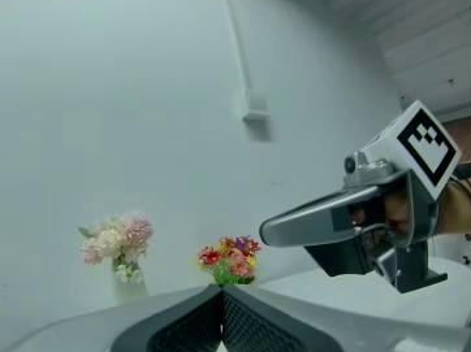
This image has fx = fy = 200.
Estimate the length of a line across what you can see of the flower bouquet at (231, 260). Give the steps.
Real size ≈ 13.6 cm
Opposite edges: (197, 260), (255, 260)
Apparent size = 255 − 197 = 58 px
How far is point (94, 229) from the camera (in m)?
0.287
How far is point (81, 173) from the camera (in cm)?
40.2
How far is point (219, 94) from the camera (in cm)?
59.0
